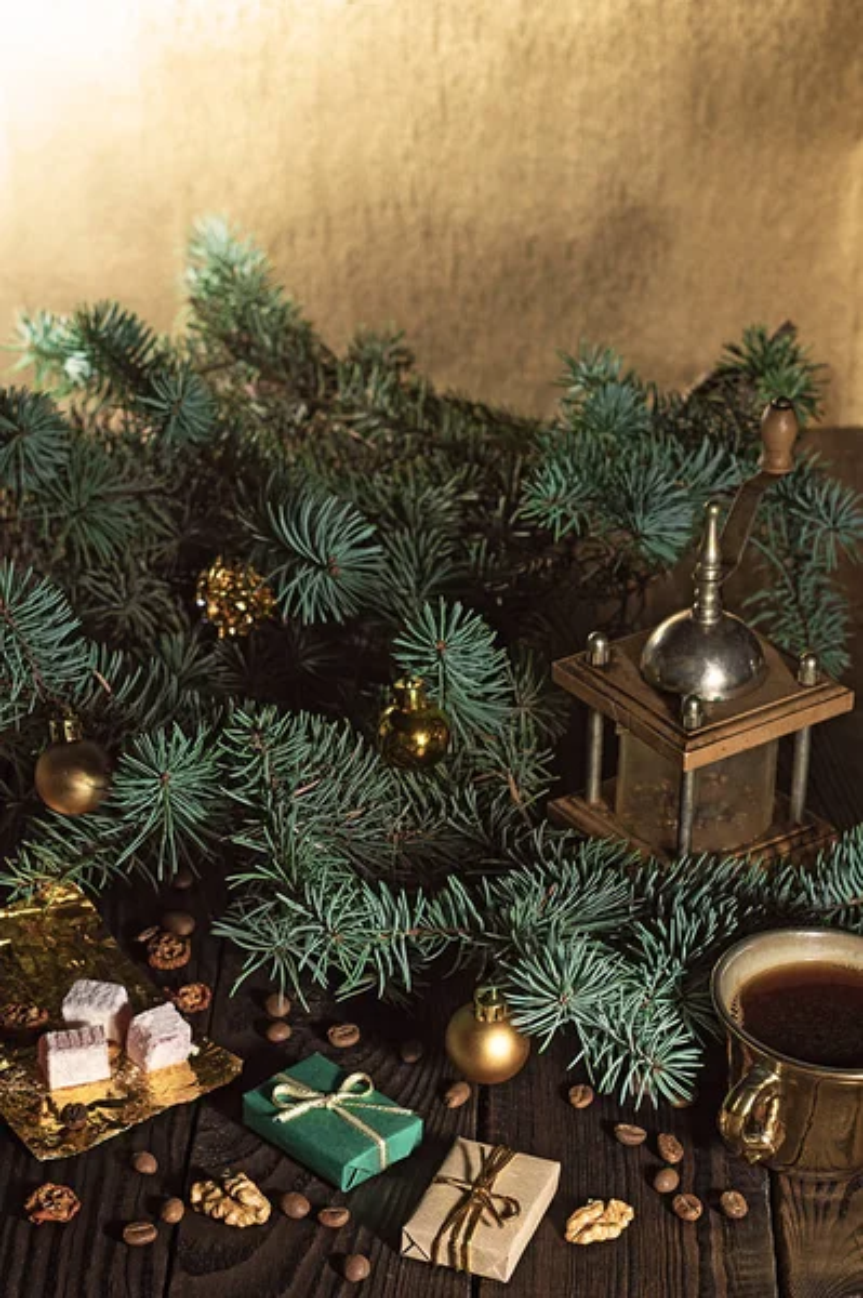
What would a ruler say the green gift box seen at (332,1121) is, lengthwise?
6.1 cm
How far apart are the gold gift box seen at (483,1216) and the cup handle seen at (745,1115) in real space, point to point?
9.4 cm
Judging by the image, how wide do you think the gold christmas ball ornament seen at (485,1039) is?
2.7 cm
